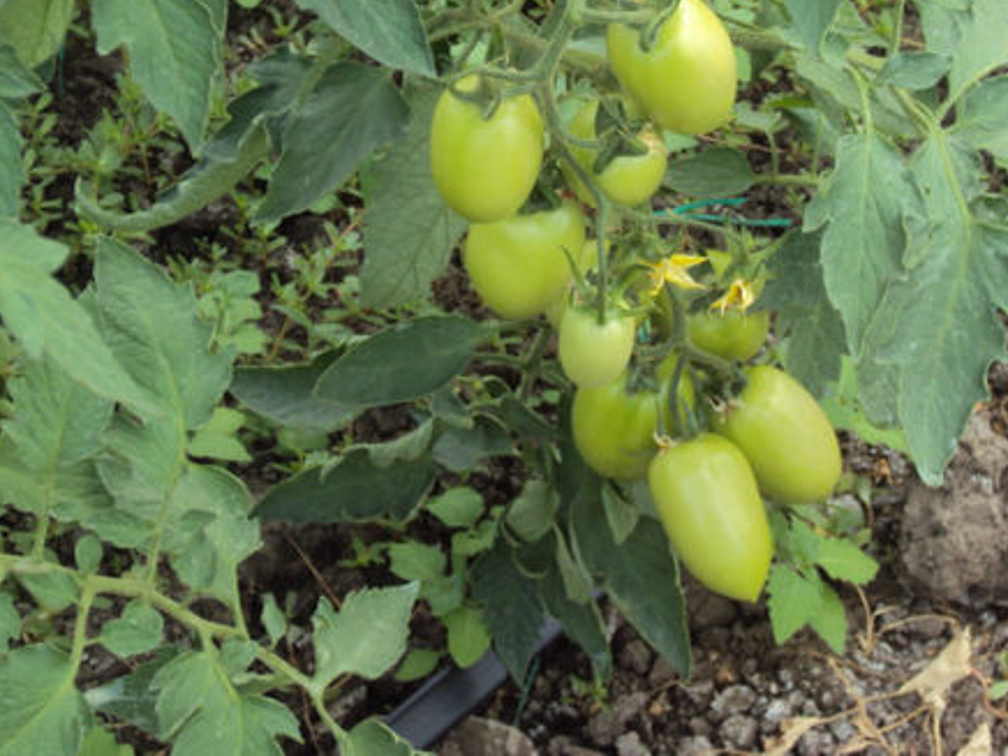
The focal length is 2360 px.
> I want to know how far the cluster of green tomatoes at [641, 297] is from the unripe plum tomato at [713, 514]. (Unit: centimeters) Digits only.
8.2
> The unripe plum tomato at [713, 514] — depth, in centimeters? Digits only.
83.1
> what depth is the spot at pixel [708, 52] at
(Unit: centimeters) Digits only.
73.4
